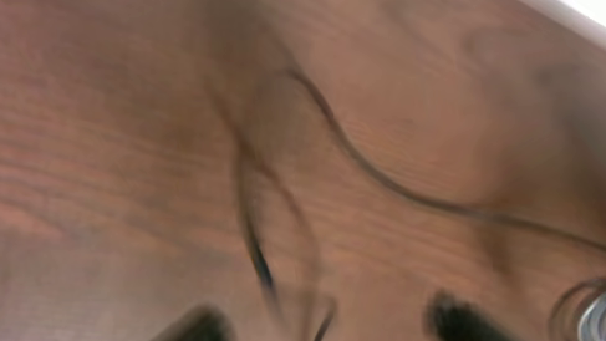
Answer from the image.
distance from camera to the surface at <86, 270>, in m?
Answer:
Approximately 0.252 meters.
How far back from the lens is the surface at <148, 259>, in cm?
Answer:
That's 26.5 centimeters.
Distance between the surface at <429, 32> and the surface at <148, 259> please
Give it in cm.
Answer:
About 31.4 centimeters.
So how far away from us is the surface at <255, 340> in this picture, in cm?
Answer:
27.8 centimeters or so.
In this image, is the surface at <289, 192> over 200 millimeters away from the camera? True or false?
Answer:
true
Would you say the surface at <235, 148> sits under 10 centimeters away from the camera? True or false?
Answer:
false
